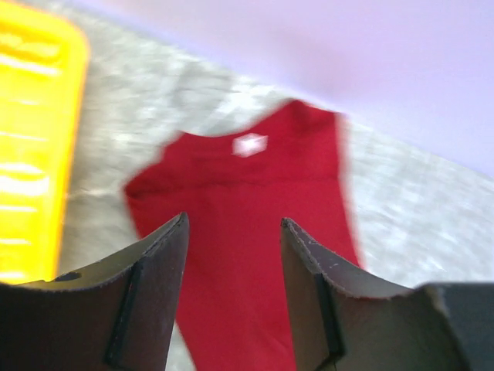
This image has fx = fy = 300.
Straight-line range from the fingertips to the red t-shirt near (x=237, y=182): twenty centimetres.
